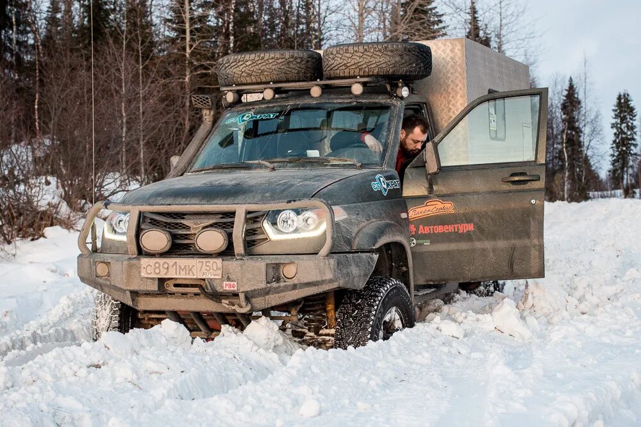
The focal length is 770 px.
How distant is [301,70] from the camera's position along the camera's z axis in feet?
22.7

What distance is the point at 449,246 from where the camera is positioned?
6.34m

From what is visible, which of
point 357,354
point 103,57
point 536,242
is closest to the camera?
point 357,354

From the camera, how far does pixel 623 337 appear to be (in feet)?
19.0

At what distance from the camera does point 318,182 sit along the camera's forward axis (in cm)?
529

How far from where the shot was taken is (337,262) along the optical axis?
4.92 metres

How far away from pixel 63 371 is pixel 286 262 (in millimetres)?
1465

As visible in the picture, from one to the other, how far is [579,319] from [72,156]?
36.5 ft

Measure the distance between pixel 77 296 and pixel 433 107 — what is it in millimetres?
4244

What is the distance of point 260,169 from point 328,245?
1.37 m

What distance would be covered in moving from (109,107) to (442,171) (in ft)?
47.7

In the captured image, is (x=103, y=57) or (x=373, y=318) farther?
(x=103, y=57)

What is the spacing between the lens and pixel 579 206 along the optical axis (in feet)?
70.8

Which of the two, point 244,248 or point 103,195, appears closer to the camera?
point 244,248

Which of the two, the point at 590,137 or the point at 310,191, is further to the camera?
the point at 590,137

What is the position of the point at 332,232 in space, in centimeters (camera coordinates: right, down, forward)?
(8, 12, 487)

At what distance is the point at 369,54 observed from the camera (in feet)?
21.8

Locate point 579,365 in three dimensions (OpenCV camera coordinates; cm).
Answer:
(161, 94, 478)

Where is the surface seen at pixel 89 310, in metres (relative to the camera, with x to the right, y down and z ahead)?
(-2.31, 0.97, 7.69)

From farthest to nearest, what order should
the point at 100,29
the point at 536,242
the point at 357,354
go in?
1. the point at 100,29
2. the point at 536,242
3. the point at 357,354

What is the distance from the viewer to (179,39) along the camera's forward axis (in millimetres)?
28422

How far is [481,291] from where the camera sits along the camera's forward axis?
8.50 metres

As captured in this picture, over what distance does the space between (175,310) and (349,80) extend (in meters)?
2.59
